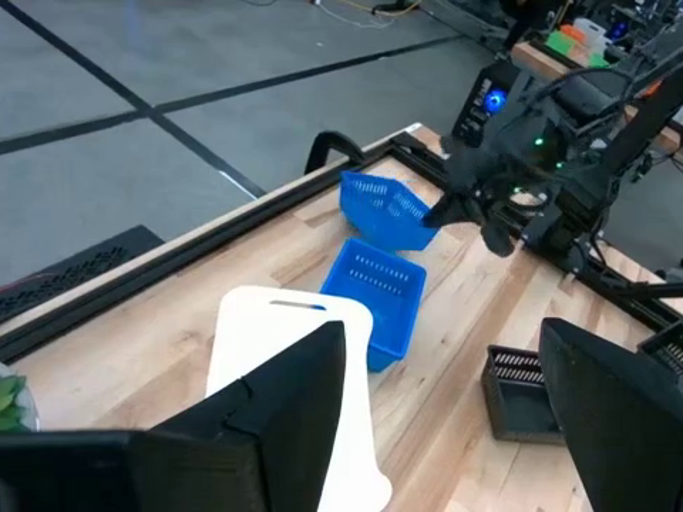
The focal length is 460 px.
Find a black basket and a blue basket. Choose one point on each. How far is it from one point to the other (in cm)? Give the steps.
Black basket: pixel (520, 411), depth ≈ 58.9 cm
Blue basket: pixel (374, 278), depth ≈ 63.6 cm
Gap across the image ≈ 25.4 cm
Depth gap = 63.6 - 58.9 = 4.7 cm
Straight-line distance = sqrt(gap across the image^2 + depth gap^2) = sqrt(25.4^2 + 4.7^2) = 25.8 cm
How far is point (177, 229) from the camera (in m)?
1.638
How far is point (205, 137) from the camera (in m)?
2.081
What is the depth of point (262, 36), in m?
3.056
